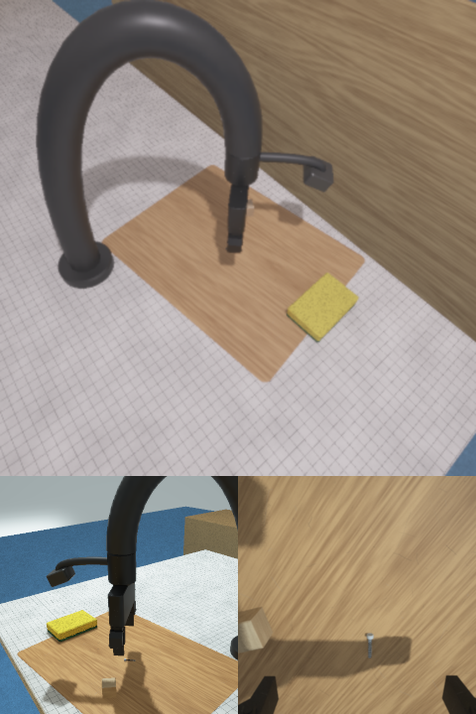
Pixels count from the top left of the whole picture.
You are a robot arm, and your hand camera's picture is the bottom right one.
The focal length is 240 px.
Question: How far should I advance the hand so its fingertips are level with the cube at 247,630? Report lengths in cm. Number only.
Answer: 3.7

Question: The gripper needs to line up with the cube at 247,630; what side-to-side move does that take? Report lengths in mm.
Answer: left by 82

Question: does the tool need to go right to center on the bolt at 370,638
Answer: yes

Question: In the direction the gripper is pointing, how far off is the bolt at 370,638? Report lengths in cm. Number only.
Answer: 5.3

